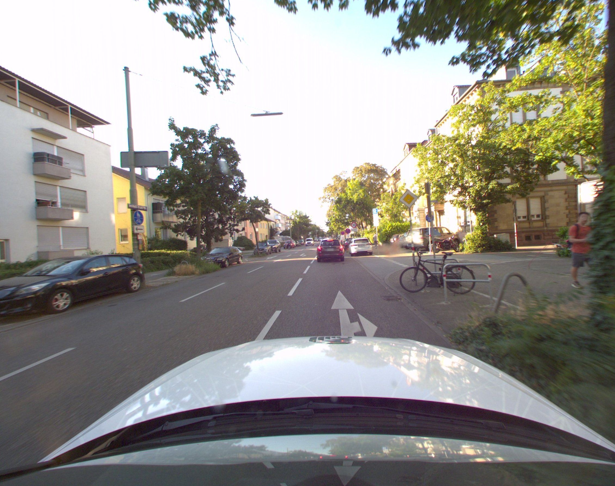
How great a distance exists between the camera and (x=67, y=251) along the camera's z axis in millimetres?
19532

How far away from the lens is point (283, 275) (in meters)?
11.2

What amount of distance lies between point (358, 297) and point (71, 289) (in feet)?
26.3

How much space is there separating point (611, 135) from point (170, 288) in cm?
1180

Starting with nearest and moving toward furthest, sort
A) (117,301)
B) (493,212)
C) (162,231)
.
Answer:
(117,301), (493,212), (162,231)

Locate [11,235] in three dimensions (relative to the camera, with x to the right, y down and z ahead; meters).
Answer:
(-17.35, -0.46, 16.96)

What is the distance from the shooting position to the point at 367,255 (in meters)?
20.2

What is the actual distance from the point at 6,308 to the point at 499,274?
13.3 m

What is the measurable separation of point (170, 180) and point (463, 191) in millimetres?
19087

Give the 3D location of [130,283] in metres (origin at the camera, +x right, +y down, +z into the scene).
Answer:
(-6.32, 1.44, 10.09)

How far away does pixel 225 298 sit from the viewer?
732cm

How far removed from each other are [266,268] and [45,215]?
15.2 meters

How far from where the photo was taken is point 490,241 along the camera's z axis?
17.0 metres

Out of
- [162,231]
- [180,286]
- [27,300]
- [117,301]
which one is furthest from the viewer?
[162,231]

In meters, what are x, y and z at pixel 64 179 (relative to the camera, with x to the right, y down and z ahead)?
(-16.75, -4.36, 19.59)

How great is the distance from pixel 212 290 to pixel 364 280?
5102mm

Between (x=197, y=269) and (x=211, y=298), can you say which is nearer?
(x=211, y=298)

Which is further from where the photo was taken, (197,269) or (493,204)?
(493,204)

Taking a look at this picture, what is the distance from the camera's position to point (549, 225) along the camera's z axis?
64.2 feet

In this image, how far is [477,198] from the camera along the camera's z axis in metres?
18.4

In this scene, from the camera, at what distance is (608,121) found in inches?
90.2

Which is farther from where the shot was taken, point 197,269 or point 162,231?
point 162,231

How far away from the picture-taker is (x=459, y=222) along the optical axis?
24.9 m
